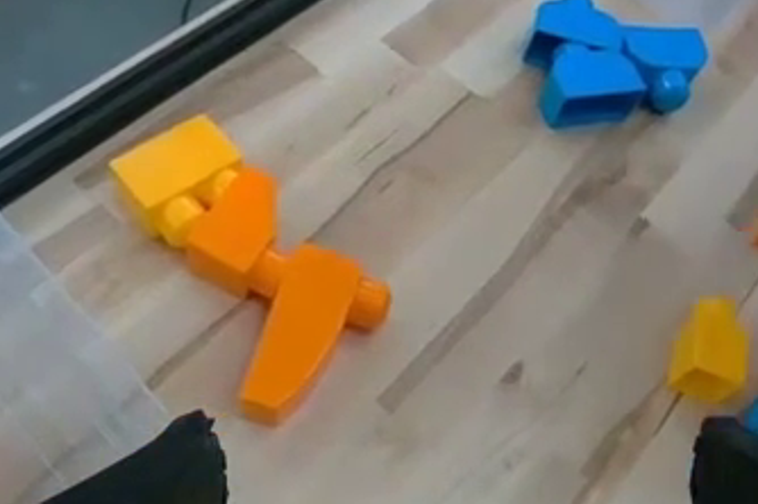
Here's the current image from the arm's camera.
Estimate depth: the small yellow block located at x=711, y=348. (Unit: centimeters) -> It's about 41.6 cm away.
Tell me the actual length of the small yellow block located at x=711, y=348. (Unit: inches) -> I'd guess 2.4 in.
